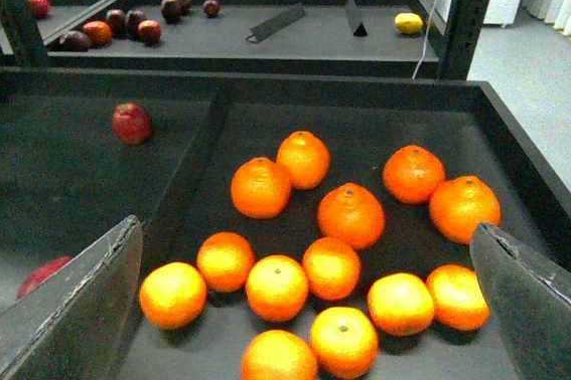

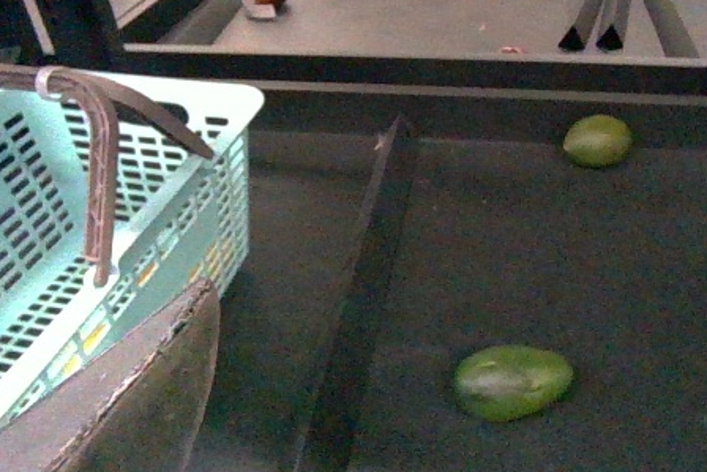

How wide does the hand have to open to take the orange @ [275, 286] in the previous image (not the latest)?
78 millimeters
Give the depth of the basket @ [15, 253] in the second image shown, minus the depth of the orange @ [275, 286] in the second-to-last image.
167 millimeters
